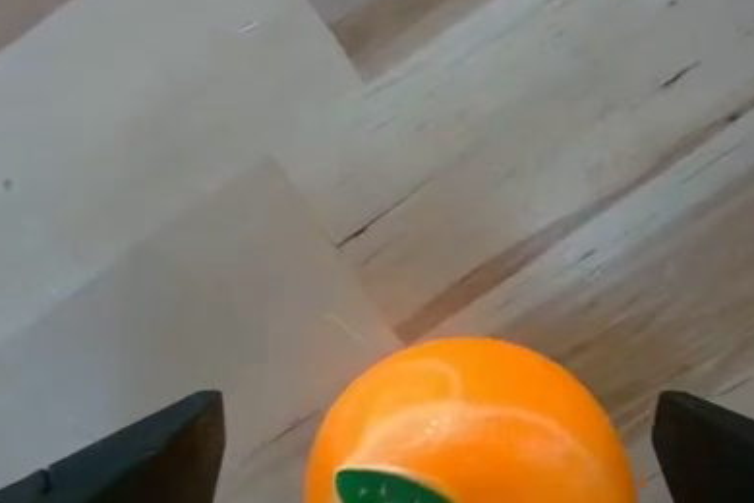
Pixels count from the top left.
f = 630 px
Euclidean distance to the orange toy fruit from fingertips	30 millimeters
